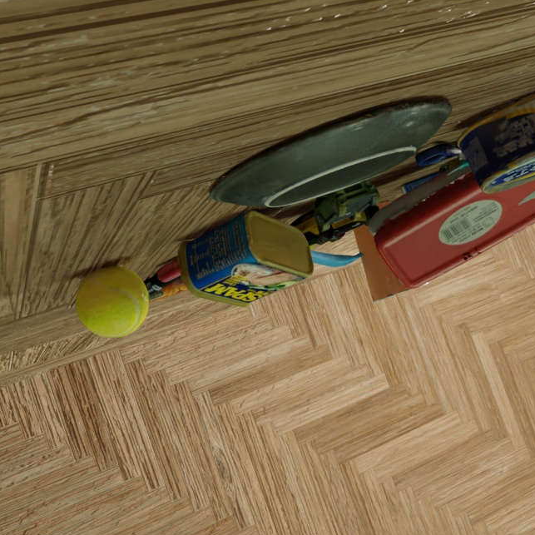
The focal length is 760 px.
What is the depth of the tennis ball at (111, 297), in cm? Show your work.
Endpoints: (75, 301), (149, 301)
Actual size ≈ 6.8 cm
Apparent size = 149 - 75 = 74 px
Distance = focal length * actual size / apparent size = 760 * 6.8 / 74 = 69.8 cm
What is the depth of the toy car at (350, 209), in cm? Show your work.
Endpoints: (314, 217), (379, 194)
Actual size ≈ 6.3 cm
Apparent size = sqrt((379 - 314)^2 + (217 - 194)^2) = 69 px
Distance = focal length * actual size / apparent size = 760 * 6.3 / 69 = 69.4 cm
